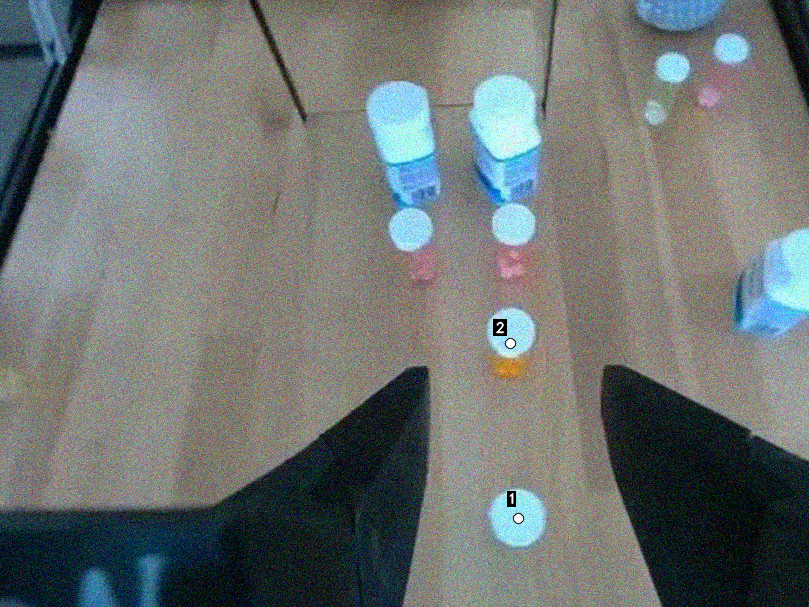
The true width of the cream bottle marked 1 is 2.8 centimeters.
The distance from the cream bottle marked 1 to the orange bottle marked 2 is 9.1 centimeters.
